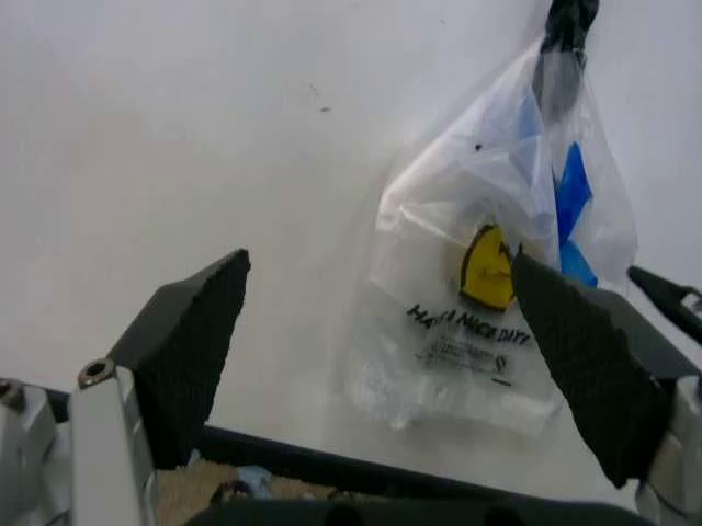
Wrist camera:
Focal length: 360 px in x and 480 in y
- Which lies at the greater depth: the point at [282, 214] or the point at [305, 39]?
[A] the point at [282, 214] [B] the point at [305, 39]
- A
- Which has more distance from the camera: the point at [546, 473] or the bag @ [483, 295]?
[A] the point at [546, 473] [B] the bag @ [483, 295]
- A
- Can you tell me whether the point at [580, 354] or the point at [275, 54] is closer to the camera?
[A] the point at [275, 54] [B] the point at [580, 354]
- B
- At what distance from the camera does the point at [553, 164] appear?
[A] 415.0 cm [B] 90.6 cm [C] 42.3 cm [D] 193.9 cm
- C
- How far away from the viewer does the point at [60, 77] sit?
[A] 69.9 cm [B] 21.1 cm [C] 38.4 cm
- C
